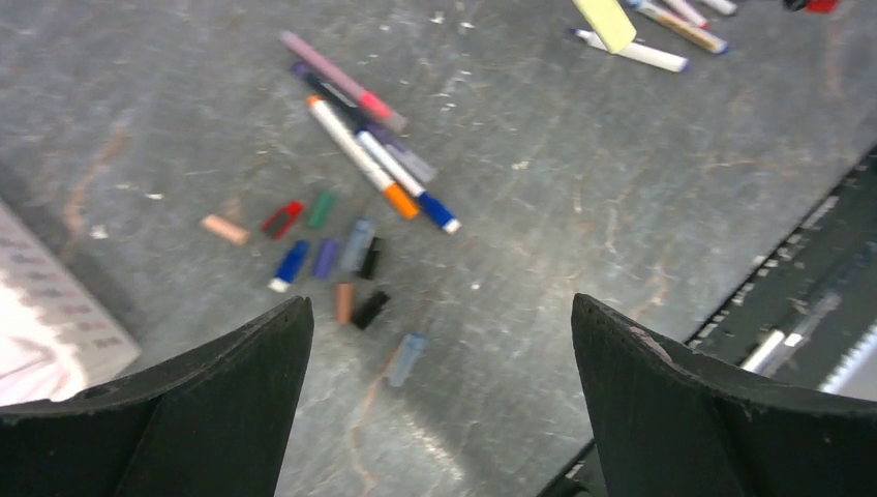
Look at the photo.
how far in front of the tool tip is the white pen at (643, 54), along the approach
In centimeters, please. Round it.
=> About 30 centimeters along the axis.
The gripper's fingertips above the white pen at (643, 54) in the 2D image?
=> No.
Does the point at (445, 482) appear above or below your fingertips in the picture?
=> In the picture, the point at (445, 482) is below the fingertips.
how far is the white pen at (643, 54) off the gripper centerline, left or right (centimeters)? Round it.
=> About 18 centimeters to the right.
